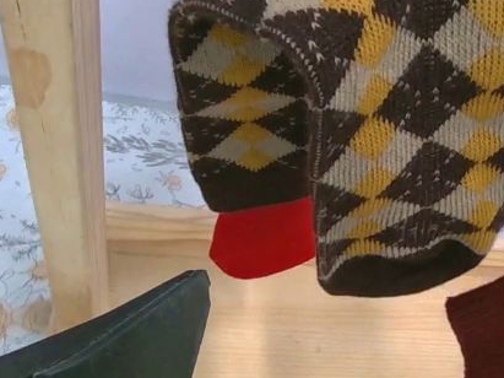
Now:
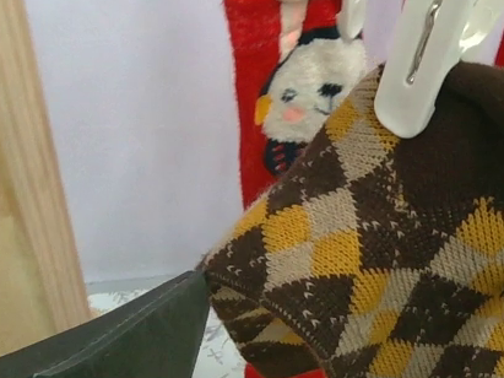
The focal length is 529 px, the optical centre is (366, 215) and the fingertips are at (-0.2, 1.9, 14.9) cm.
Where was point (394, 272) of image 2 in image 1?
[400, 32]
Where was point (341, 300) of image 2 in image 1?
[348, 40]
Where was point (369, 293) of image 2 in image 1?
[375, 44]
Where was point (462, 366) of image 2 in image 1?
[434, 168]
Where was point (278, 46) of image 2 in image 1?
out of view
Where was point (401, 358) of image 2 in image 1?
[382, 140]
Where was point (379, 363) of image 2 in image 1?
[360, 139]
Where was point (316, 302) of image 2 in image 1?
[324, 35]
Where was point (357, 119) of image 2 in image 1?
out of view
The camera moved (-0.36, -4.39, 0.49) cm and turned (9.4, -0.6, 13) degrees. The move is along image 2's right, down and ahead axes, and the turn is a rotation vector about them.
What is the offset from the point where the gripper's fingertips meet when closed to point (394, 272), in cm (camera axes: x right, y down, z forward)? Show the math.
Same point in image 1: (400, 32)
Lens distortion: small
Corrected for the turn = (400, 32) rotated by (-9.4, 0.6, -13) degrees = (373, 121)
Parallax in y = 121 − 272 = -151 px
Pixels from centre = 121 − 215 = -94 px
Depth = (focal length × move down − pixels from centre × move ahead) / parallax = (529 × (-4.39) − (-94) × 0.49) / (-151) = (-2322.31 − (-46.06)) / (-151) = -2276.25 / (-151) = 15.1 cm
Right of the camera = (x − centre x) × depth / focal length = (394 − 366) × 15.1 / 529 = 0.8 cm
Down from the camera = (y − centre y) × depth / focal length = (272 − 215) × 15.1 / 529 = 1.6 cm
From the fingertips = (right, down, depth) − fingertips = (0.8, 1.6, 15.1) − (-0.2, 1.9, 14.9) = (1.0, -0.3, 0.2) cm
Is that point where the fingertips would close? yes
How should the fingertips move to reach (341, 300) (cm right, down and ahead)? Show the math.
Same point in image 1: (348, 40)
Lens distortion: small
Corrected for the turn = (348, 40) rotated by (-9.4, 0.6, -13) degrees = (326, 139)
Parallax in y = 139 − 300 = -161 px
Pixels from centre = 139 − 215 = -76 px
Depth = (focal length × move down − pixels from centre × move ahead) / parallax = (529 × (-4.39) − (-76) × 0.49) / (-161) = (-2322.31 − (-37.24)) / (-161) = -2285.07 / (-161) = 14.2 cm
Right of the camera = (x − centre x) × depth / focal length = (341 − 366) × 14.2 / 529 = -0.7 cm
Down from the camera = (y − centre y) × depth / focal length = (300 − 215) × 14.2 / 529 = 2.3 cm
From the fingertips = (right, down, depth) − fingertips = (-0.7, 2.3, 14.2) − (-0.2, 1.9, 14.9) = (-0.5, 0.4, -0.7) cm
Is that point where the fingertips would close? yes
